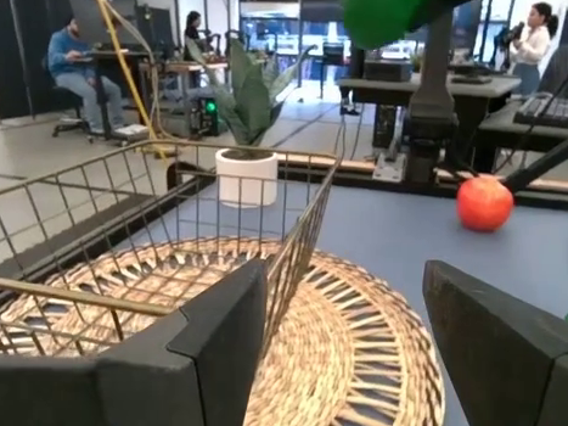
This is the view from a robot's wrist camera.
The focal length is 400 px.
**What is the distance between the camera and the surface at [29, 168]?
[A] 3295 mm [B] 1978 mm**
A

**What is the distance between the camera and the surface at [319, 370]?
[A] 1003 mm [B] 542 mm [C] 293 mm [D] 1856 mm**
C

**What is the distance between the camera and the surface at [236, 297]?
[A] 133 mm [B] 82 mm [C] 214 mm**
B

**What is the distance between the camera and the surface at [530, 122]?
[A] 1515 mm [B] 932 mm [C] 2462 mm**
B

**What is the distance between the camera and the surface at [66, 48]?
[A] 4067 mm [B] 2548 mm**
A

